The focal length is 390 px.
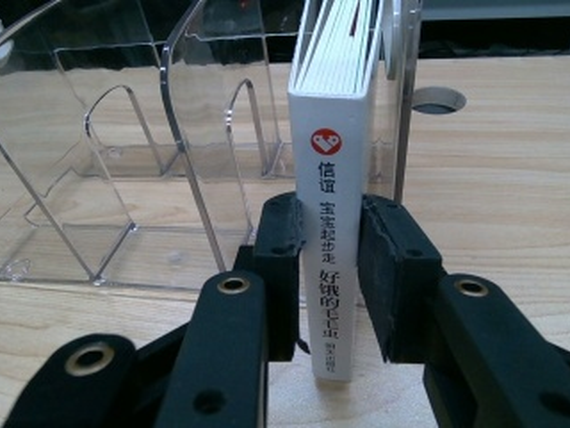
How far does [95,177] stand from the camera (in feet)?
0.708

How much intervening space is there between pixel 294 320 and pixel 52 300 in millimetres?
197

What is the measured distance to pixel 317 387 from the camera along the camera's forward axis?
0.166 m

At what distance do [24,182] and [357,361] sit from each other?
167 mm

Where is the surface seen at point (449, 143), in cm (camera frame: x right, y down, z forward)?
(12.0, -5.1, 27.8)

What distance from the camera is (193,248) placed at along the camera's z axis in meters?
0.235

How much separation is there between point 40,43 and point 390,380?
0.215 metres

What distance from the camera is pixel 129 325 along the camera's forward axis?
0.666ft

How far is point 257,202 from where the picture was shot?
258mm

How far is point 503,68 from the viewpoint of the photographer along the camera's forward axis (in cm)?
34.8

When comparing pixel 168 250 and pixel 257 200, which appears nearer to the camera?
pixel 168 250

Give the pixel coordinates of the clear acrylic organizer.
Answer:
(84, 179)

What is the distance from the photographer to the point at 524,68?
0.343 m

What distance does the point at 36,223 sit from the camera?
0.275 meters

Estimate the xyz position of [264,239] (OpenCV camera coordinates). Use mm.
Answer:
(-4, 5, 82)

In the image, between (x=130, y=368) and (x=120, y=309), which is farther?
(x=120, y=309)

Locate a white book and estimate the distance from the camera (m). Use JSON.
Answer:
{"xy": [332, 179], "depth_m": 0.090}

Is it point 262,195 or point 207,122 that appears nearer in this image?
point 207,122

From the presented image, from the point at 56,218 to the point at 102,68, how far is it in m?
0.089
